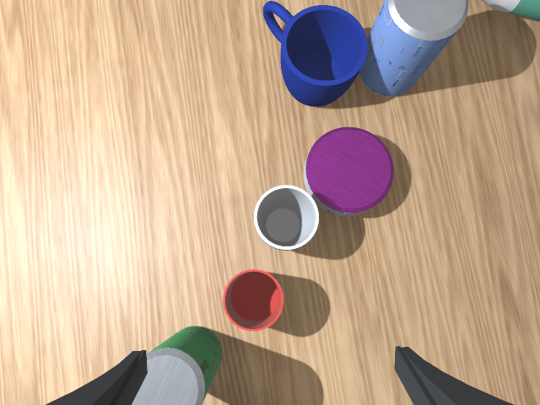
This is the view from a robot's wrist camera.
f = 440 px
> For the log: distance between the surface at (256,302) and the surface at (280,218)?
3 inches
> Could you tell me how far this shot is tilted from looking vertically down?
9 deg
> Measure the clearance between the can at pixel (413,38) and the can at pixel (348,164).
2 inches
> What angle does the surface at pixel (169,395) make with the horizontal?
0 deg
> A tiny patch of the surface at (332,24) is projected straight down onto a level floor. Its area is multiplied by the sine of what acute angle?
2 deg
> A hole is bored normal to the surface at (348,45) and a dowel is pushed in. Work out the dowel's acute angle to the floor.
5 deg
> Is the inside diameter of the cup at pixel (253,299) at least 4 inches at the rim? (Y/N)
N
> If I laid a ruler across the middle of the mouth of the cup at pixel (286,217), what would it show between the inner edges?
2 inches
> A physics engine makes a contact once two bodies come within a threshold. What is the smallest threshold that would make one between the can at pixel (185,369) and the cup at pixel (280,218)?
4 inches
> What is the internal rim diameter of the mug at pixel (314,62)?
3 inches
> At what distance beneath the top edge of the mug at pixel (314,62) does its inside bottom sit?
3 inches
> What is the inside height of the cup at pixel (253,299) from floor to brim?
2 inches
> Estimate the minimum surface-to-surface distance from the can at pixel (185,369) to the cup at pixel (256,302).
1 inch
